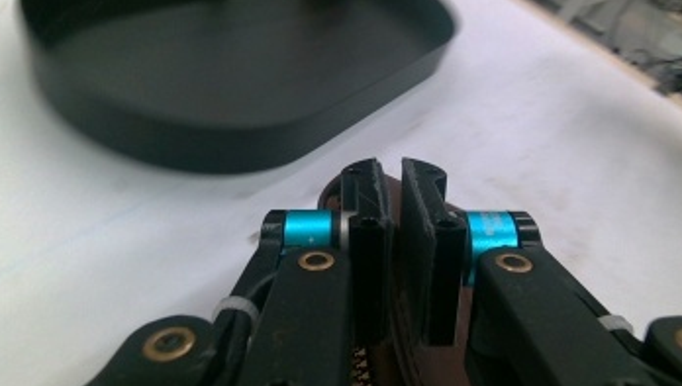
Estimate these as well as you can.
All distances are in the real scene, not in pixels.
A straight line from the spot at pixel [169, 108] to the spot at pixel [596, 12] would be 3260 millimeters long.
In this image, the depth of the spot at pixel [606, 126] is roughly 360 millimeters.
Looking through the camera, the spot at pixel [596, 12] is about 2706 millimeters away.
